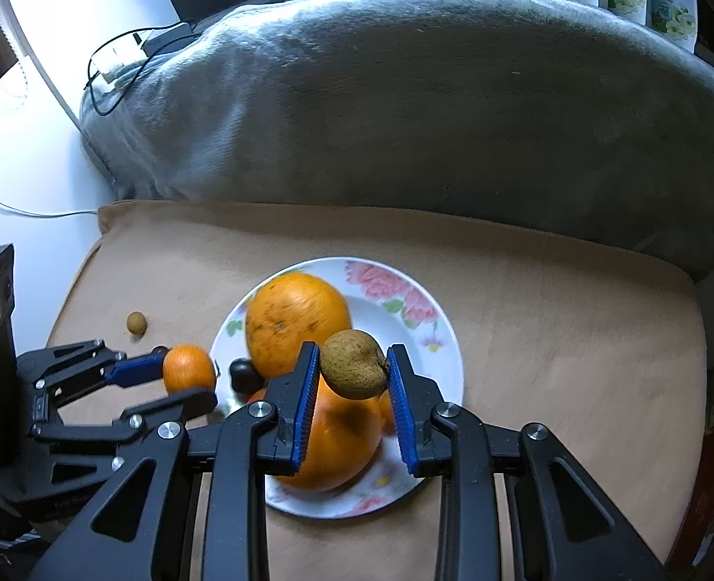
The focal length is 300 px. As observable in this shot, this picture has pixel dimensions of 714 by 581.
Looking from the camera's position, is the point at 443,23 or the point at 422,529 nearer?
the point at 443,23

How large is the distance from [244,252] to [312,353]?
213 mm

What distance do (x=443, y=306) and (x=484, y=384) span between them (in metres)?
0.065

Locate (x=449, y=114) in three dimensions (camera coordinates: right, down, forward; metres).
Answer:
(0.058, -0.107, 0.156)

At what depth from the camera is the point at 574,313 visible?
0.186 m

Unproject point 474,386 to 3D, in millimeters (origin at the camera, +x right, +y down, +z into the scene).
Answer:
(79, 65, 186)

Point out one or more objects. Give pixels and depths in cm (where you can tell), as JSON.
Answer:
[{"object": "brown wrinkled fruit", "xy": [354, 370], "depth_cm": 11.2}, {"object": "charger", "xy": [122, 54]}]

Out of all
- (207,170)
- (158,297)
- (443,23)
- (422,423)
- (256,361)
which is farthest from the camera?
(158,297)

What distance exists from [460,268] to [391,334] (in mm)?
75

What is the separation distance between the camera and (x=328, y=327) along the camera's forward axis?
17.5 centimetres

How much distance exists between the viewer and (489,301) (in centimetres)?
20.9

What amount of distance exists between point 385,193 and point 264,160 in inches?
4.11

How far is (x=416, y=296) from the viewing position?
0.650ft

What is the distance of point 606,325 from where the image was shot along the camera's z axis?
173mm

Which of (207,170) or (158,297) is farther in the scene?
(158,297)

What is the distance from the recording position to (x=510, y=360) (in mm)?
188

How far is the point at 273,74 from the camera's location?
0.154 metres

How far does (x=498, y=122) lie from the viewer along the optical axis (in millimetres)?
149
